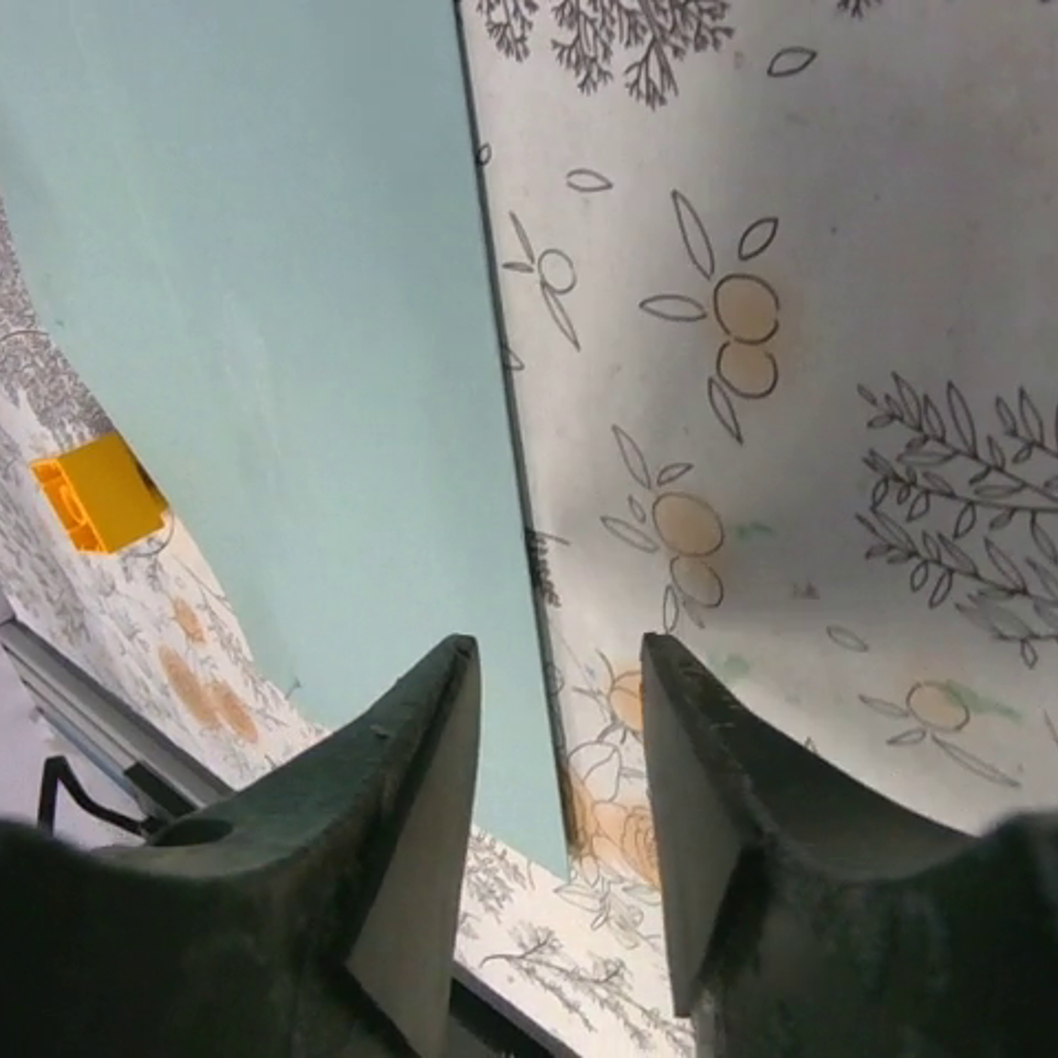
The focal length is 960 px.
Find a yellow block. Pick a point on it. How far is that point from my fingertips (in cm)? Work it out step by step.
Where the fingertips would meet: pixel (559, 657), depth ≈ 14.9 cm
Yellow block: pixel (104, 497), depth ≈ 27.9 cm
Ahead = object depth - fingertip depth = 27.9 - 14.9 = 13.0 cm
Right of the fingertips ≈ -13.4 cm
Down from the fingertips ≈ -3.1 cm
Distance = √(ahead² + right² + down²) = √(13.0² + (-13.4)² + (-3.1)²) = 18.9 cm
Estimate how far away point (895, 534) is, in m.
0.119
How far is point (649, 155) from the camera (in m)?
0.117
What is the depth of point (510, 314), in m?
0.147
